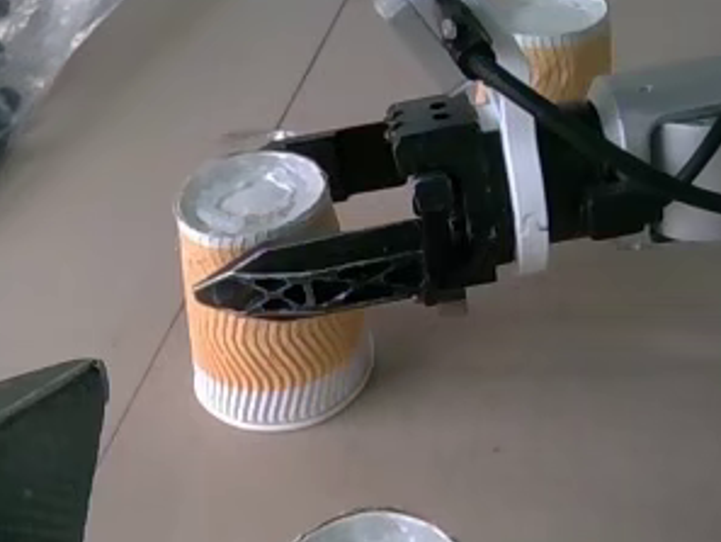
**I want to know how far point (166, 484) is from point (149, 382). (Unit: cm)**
around 5.5 centimetres

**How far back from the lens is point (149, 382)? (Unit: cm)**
around 38.1 centimetres

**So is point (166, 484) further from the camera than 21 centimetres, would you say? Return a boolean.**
true

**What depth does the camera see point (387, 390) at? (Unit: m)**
around 0.365 metres

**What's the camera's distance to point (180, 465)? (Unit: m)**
around 0.345 metres

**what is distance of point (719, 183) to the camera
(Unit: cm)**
around 29.3 centimetres

